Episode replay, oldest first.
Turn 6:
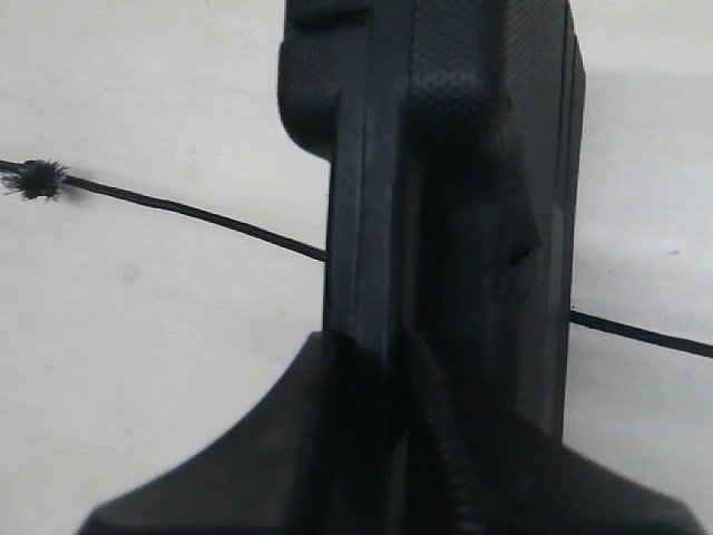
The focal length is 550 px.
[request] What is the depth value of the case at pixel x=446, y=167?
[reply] 11 centimetres
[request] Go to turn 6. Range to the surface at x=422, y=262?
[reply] 11 centimetres
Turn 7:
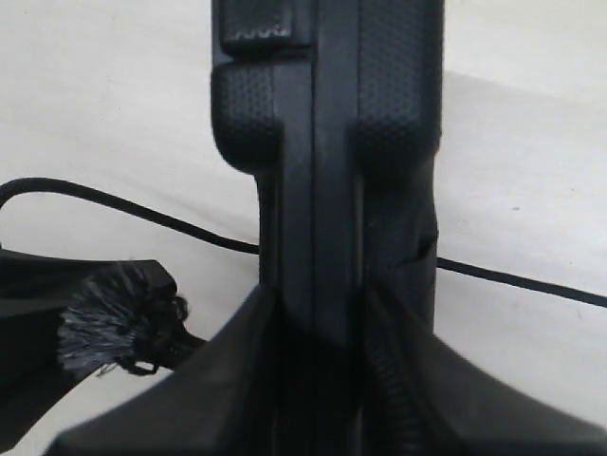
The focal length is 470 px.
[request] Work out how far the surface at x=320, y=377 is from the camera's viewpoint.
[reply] 11 centimetres
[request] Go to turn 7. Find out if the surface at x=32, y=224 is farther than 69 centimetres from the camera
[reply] no
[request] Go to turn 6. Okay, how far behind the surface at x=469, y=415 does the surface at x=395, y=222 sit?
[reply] 2 centimetres
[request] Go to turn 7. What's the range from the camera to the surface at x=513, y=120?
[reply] 31 centimetres
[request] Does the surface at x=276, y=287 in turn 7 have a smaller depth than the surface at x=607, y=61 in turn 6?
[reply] yes
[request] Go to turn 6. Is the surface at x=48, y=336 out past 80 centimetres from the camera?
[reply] no
